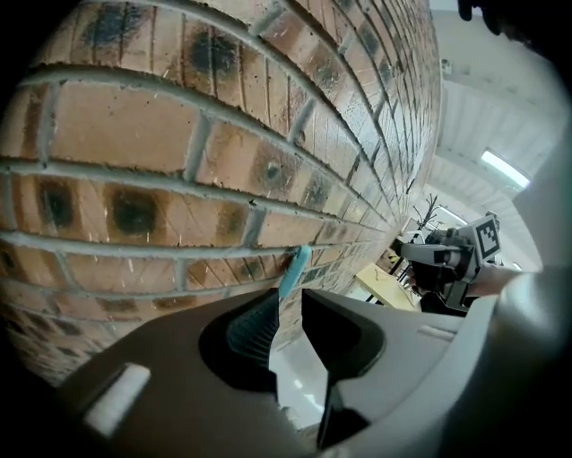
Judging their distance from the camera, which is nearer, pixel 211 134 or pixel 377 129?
pixel 211 134

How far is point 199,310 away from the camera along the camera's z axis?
6.3 centimetres

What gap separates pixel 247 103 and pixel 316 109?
0.068 m

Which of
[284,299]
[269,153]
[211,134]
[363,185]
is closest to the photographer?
[211,134]

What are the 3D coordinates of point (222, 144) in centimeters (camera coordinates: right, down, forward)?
(-4.5, -6.0, 8.2)

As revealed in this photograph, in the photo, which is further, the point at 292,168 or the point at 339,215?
the point at 339,215

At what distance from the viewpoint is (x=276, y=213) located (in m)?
0.148

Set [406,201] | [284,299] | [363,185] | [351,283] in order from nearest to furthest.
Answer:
[363,185] < [284,299] < [406,201] < [351,283]

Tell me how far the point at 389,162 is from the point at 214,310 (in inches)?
16.52

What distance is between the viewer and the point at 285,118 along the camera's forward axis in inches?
3.72

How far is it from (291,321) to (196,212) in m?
0.587

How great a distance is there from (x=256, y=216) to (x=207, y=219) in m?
0.047

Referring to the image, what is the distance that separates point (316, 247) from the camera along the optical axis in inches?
9.94

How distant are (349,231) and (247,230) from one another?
26.8cm

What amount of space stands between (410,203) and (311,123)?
171.3cm

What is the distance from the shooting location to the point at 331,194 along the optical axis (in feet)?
0.622

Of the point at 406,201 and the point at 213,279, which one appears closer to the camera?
the point at 213,279

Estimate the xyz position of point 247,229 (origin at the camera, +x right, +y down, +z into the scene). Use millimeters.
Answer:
(-40, 1, 136)

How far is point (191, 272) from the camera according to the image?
120mm

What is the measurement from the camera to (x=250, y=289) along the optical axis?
19.8 cm

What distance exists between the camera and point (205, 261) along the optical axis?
12.5 centimetres

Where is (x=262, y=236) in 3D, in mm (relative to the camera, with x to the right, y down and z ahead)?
(-27, 8, 153)

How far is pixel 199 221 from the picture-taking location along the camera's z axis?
102mm
